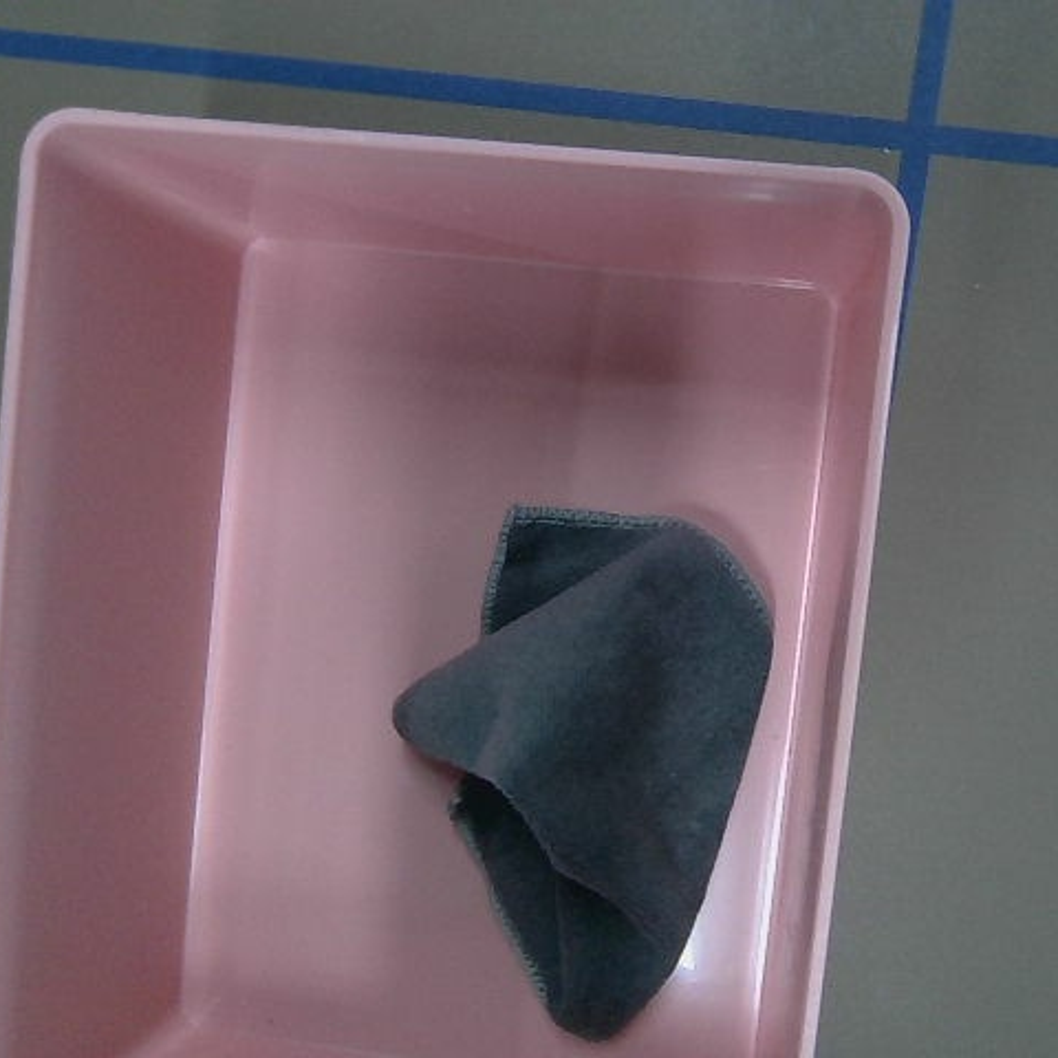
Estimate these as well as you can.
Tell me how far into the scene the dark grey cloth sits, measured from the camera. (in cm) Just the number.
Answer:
33.3
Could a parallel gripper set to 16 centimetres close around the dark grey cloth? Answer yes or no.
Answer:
yes
